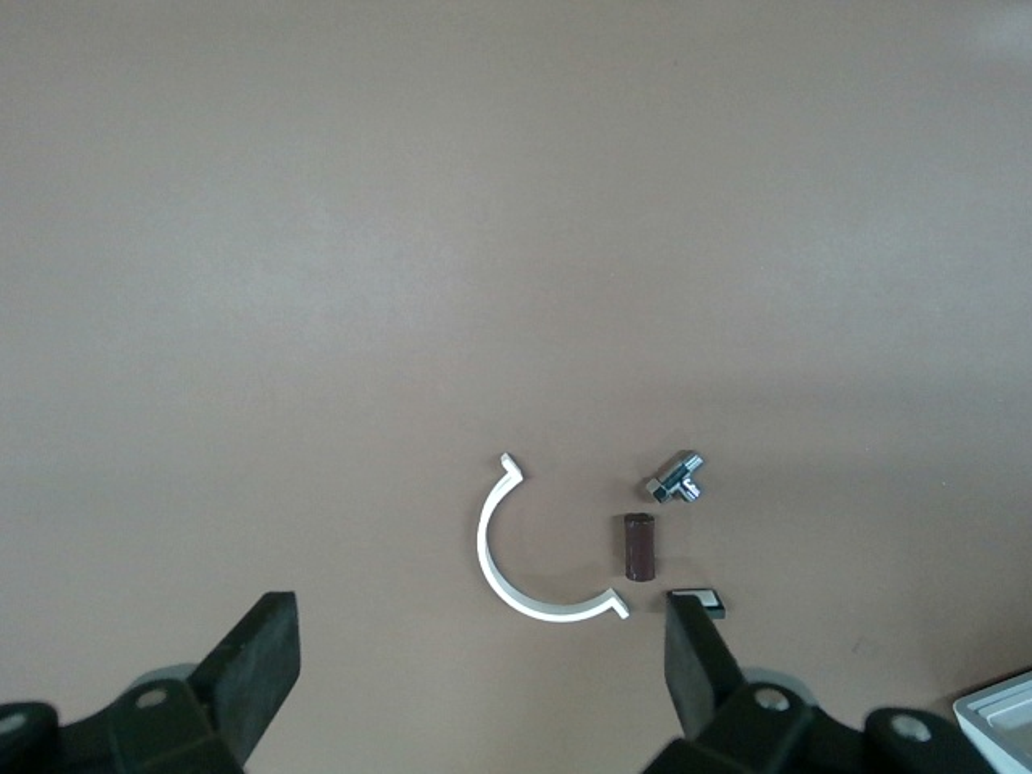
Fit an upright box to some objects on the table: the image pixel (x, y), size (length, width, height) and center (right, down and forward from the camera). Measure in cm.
white curved plastic part: [513, 476], [19.8, 9.4, 2.0], [1.5, 16.9, 61.9] cm

